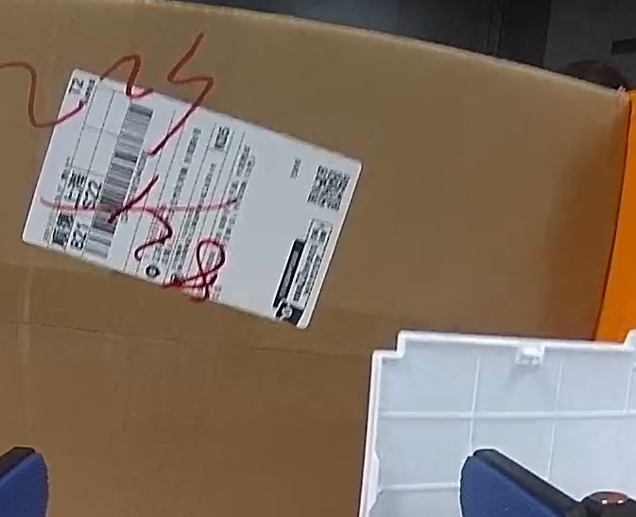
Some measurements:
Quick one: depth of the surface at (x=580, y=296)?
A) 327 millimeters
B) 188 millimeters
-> A) 327 millimeters
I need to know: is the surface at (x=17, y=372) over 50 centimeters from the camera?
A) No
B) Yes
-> A) No
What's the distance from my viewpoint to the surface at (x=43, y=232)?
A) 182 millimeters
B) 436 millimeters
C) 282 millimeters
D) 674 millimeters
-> C) 282 millimeters
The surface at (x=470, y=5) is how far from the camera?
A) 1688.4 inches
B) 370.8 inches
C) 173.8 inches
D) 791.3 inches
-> C) 173.8 inches
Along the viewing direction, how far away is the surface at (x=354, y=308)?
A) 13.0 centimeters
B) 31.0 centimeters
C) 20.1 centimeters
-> B) 31.0 centimeters
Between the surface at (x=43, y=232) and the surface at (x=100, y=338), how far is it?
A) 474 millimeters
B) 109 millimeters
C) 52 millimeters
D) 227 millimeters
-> C) 52 millimeters
